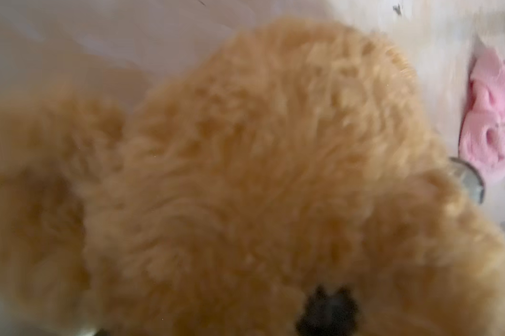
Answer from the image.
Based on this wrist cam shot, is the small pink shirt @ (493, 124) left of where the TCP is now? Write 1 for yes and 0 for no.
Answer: 0
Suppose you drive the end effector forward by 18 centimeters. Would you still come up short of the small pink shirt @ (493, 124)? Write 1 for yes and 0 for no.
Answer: 1
